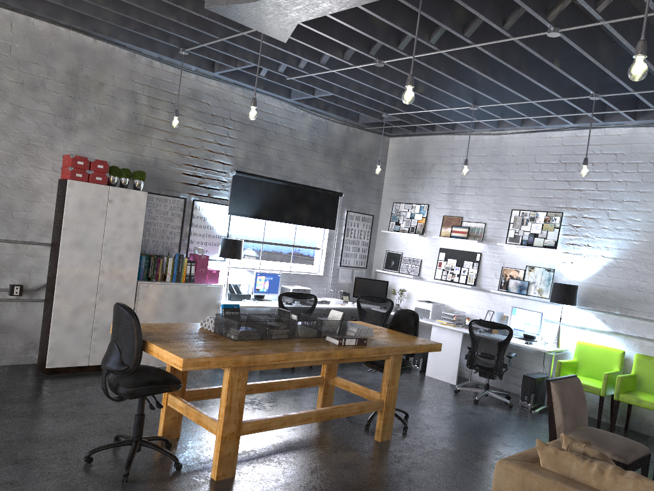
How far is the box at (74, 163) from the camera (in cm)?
600.5
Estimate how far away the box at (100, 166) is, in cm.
615.0
